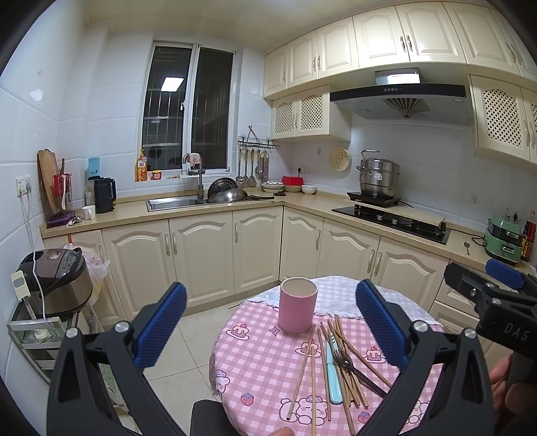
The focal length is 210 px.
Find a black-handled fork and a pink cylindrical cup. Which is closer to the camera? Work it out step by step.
Black-handled fork: pixel (356, 367), depth ≈ 31.2 cm
Pink cylindrical cup: pixel (298, 304), depth ≈ 39.7 cm
Comparison: 31.2 < 39.7
Answer: black-handled fork
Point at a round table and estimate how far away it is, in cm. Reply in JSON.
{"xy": [262, 366], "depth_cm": 32.9}
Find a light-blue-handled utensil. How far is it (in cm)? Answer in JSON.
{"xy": [334, 382], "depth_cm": 28.0}
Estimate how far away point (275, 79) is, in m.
1.624
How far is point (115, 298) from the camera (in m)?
0.973
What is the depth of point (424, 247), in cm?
77.1
